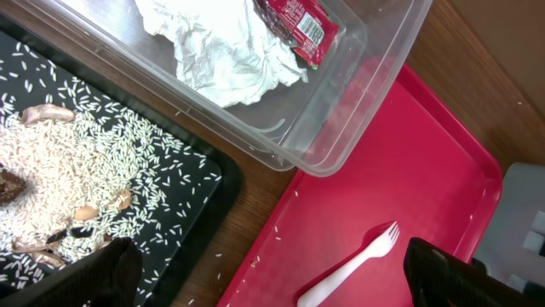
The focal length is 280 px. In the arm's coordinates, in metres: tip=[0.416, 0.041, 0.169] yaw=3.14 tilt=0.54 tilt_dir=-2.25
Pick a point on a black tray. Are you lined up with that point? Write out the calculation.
Black tray: pixel (213, 197)
Going straight down, the gripper lands at: (206, 181)
Gap right in the picture ≈ 0.006 m
Gap up in the picture ≈ -0.015 m
Picture right, in the arm's axes = (cos(yaw), sin(yaw)) = (cos(3.14), sin(3.14)) = (-1.000, 0.002)
Picture up, in the arm's axes = (-sin(yaw), cos(yaw)) = (-0.002, -1.000)
Move = gap right * picture right + gap up * picture up = 0.006 * (-1.000, 0.002) + (-0.015) * (-0.002, -1.000) = (-0.006, 0.015) m
Goal = tip + move = (0.416, 0.041) + (-0.006, 0.015) = (0.410, 0.056) m
Length of the move = sqrt((-0.006)^2 + 0.015^2) = 0.016 m
Lined up (within 0.02 m)? 0.016 < 0.02, so yes
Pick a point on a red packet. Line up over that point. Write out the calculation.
Red packet: pixel (312, 29)
Going straight down, the gripper lands at: (206, 181)
Gap right in the picture ≈ 0.101 m
Gap up in the picture ≈ 0.149 m
Picture right, in the arm's axes = (cos(yaw), sin(yaw)) = (cos(3.14), sin(3.14)) = (-1.000, 0.002)
Picture up, in the arm's axes = (-sin(yaw), cos(yaw)) = (-0.002, -1.000)
Move = gap right * picture right + gap up * picture up = 0.101 * (-1.000, 0.002) + 0.149 * (-0.002, -1.000) = (-0.101, -0.149) m
Goal = tip + move = (0.416, 0.041) + (-0.101, -0.149) = (0.315, -0.108) m
Length of the move = sqrt((-0.101)^2 + (-0.149)^2) = 0.180 m
Already lined up (within 0.02 m)? 0.180 >= 0.02, so no
